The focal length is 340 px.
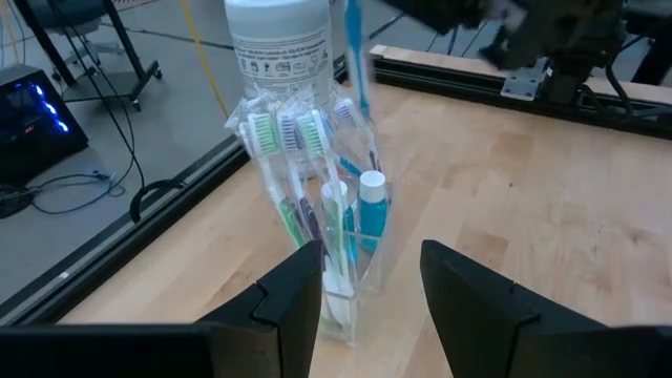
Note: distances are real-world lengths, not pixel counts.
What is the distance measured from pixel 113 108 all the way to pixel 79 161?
645 mm

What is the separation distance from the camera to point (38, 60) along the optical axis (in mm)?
2599

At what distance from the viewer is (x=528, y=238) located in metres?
0.356

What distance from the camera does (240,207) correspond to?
16.32 inches

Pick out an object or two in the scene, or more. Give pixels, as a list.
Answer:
- bag [316,200]

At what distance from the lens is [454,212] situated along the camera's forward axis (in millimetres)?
390

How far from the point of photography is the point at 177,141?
2.105m

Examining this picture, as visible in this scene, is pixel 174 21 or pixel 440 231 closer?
pixel 440 231

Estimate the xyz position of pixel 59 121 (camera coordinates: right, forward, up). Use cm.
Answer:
(-162.3, 195.5, 41.4)

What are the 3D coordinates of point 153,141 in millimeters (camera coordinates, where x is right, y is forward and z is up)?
(-1158, 2118, 321)

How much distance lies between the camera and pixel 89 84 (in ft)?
8.174

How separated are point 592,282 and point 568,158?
0.200m

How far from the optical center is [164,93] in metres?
2.598

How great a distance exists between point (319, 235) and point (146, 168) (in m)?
1.968

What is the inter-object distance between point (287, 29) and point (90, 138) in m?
2.434

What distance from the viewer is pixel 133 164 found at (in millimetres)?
1942

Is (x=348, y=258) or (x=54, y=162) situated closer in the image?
(x=348, y=258)

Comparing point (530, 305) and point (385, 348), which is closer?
point (530, 305)
